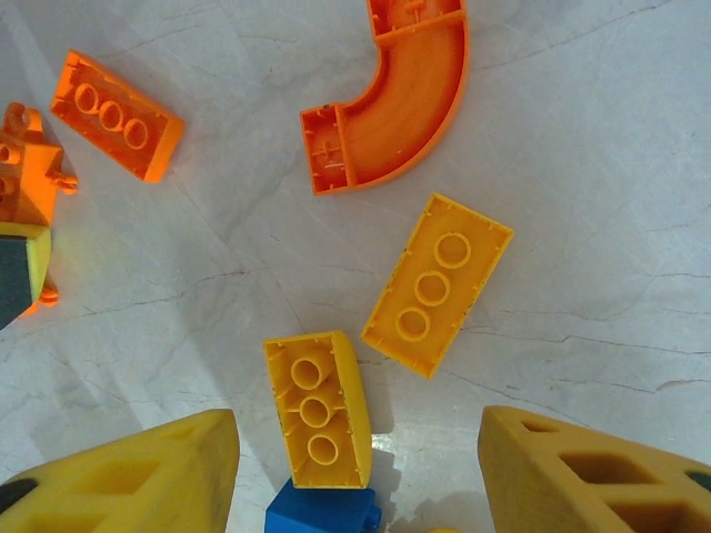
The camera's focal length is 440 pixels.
Give the horizontal direction the orange flat brick at (117, 111) has to move in to be centred in the image. -> right
As seen in this image, should the gripper go up or down to move toward the orange flat brick at (117, 111)? -> up
Direction check: does moving the orange flat brick at (117, 111) to the yellow curved brick at (317, 411) mean going left or right in the image? -> right
Gripper should avoid the blue brick at (321, 513). Up or down in the image? -> up
